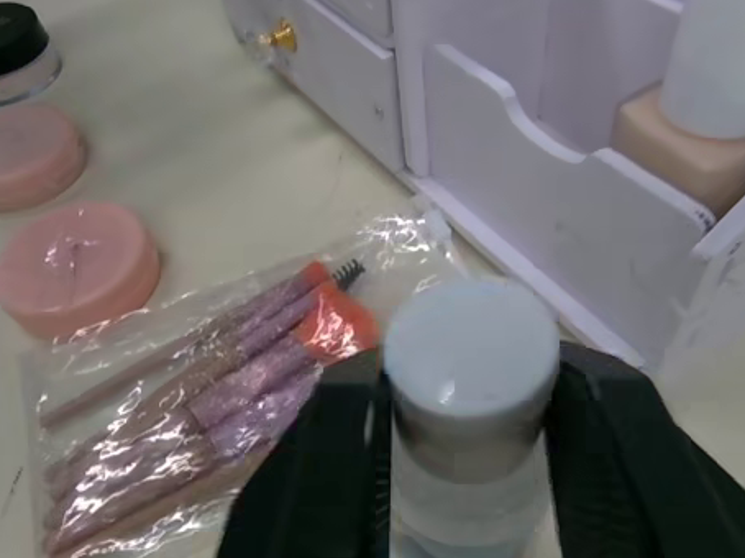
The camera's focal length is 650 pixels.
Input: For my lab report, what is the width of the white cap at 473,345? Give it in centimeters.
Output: 2.2 centimetres
